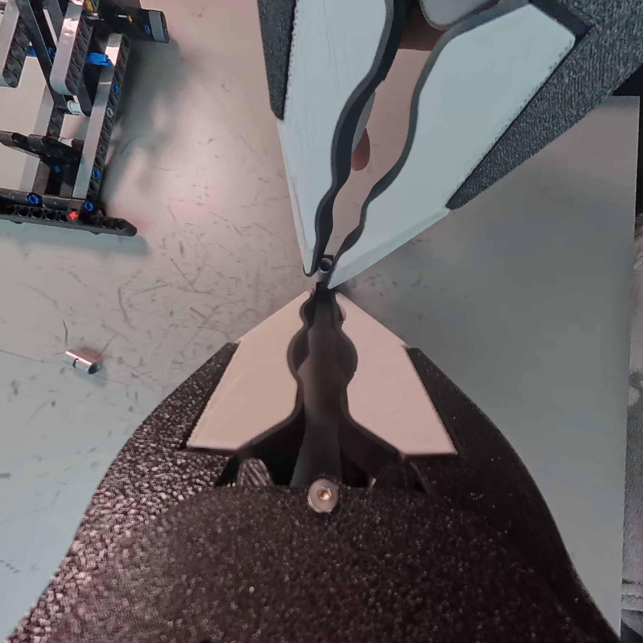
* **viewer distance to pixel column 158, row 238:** 16.2 centimetres
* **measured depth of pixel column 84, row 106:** 16.3 centimetres
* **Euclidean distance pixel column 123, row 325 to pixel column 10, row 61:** 14.8 centimetres
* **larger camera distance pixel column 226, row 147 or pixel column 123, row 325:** pixel column 226, row 147
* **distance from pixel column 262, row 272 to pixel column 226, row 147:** 9.1 centimetres
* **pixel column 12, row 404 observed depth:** 14.1 centimetres
